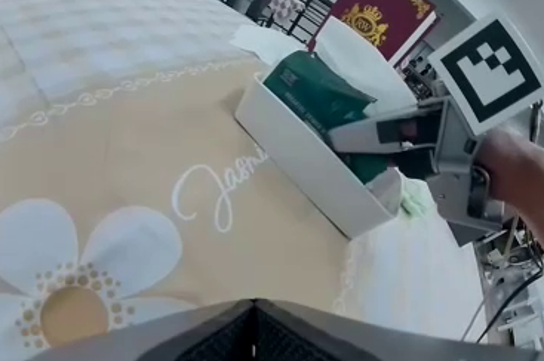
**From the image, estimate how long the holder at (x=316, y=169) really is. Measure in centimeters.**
I'd say 20.2 centimeters.

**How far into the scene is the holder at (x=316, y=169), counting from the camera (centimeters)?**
It's 23.0 centimeters away.

